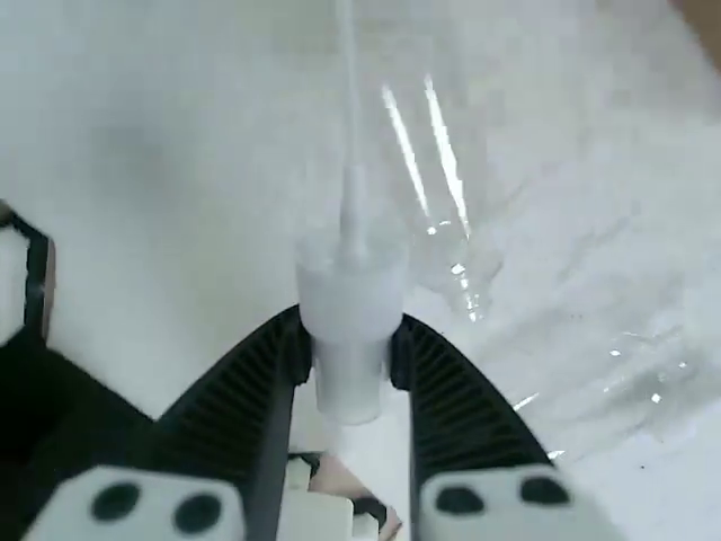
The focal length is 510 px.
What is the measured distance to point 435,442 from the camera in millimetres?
92

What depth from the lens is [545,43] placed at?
0.186m

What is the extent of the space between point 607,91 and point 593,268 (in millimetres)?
73

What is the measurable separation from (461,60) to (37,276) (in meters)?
0.200

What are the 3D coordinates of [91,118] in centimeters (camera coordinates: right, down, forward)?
(-10.8, -5.9, 19.7)

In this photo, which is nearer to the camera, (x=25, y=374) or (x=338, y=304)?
(x=338, y=304)

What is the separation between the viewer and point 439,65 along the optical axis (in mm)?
188

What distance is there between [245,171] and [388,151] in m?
0.058

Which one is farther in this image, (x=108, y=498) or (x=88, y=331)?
(x=88, y=331)

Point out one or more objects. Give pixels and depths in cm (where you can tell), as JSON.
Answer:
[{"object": "white desk", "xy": [136, 135], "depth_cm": 19.9}, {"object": "clear plastic bottle", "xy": [451, 192]}]

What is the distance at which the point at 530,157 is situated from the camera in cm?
20.2

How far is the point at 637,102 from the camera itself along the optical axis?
0.634 feet

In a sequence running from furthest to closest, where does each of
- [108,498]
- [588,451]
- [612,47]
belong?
[588,451], [612,47], [108,498]

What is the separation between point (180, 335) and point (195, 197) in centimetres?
6.7

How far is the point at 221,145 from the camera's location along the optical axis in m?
0.201

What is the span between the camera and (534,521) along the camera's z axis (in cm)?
7.1

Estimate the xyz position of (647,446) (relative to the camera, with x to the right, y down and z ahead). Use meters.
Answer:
(0.141, 0.090, 0.260)

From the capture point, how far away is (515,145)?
0.200 m
